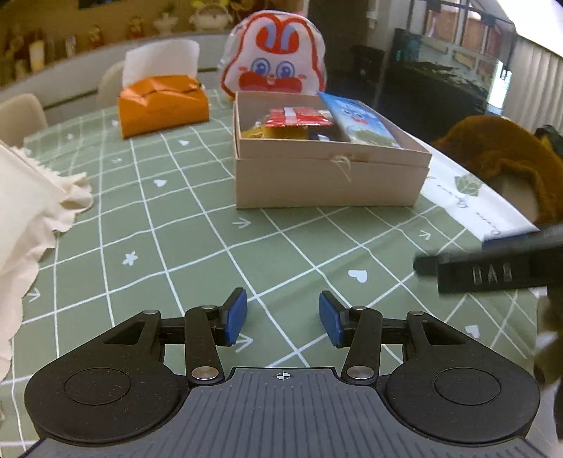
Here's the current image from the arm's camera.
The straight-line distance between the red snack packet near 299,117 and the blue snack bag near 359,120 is 8.0 centimetres.
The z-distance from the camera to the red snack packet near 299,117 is 24.9 centimetres.
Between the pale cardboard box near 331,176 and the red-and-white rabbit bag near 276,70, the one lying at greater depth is the red-and-white rabbit bag.
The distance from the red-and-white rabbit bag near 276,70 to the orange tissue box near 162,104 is 22.4 centimetres.
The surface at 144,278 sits 17.2 centimetres from the camera.
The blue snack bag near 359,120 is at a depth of 27.9 centimetres.
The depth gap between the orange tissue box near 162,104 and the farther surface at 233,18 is 74.3 centimetres.
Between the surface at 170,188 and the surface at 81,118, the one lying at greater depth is the surface at 81,118.
